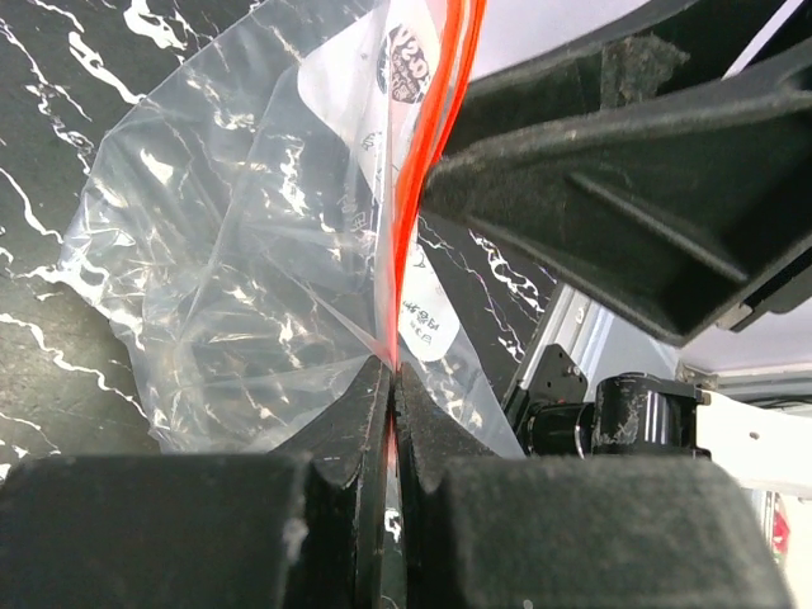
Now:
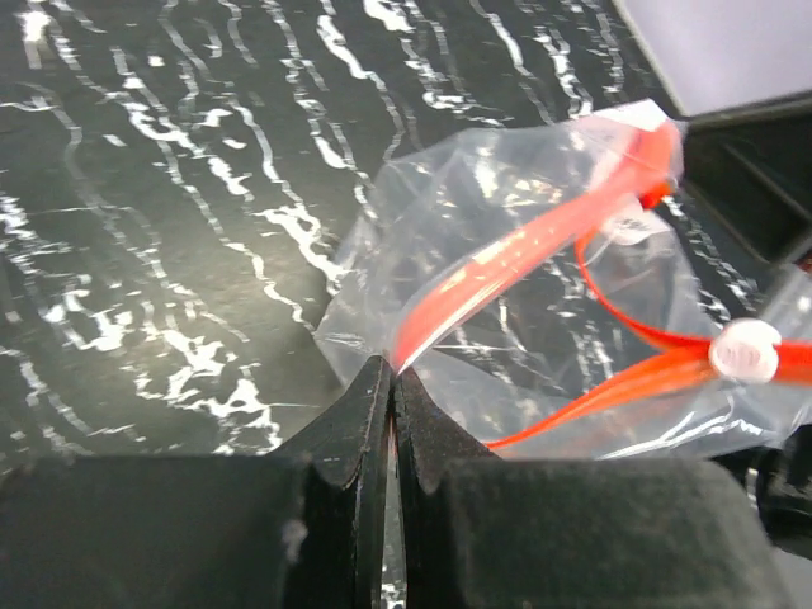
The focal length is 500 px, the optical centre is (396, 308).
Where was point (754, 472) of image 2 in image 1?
[577, 428]
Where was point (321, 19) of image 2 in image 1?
[71, 37]
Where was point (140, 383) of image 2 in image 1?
out of view
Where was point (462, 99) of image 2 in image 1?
[256, 117]
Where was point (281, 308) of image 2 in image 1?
[79, 379]
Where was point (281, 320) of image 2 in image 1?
[82, 393]
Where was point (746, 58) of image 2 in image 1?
[513, 61]
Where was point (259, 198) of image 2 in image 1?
[25, 256]
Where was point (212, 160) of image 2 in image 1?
out of view
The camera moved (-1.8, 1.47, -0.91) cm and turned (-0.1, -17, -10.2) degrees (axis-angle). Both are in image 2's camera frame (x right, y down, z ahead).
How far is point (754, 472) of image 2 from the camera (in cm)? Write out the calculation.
Same point in image 1: (577, 428)
Lens distortion: small
Corrected for the turn = (577, 428) rotated by (0.1, 17, 10.2) degrees = (740, 497)
Shift in y = 497 - 472 = 25 px
Pixels from centre = 497 - 308 = 189 px
Depth = (focal length * move down - pixels from centre * move ahead) / shift = (500 * 1.47 - 189 * (-0.91)) / 25 = (735 - (-171.99)) / 25 = 906.99 / 25 = 36.3 cm
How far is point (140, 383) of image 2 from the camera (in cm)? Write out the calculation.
Same point in image 1: out of view, so can't triangulate
Estimated depth ≈ 28.4 cm
